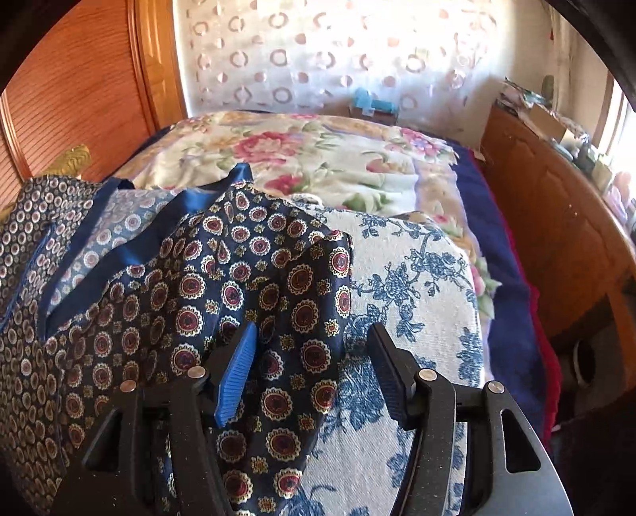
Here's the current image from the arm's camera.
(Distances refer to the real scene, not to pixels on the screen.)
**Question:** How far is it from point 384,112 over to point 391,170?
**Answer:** Approximately 35.9in

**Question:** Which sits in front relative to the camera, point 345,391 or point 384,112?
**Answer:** Point 345,391

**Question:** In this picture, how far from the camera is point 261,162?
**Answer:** Approximately 29.0in

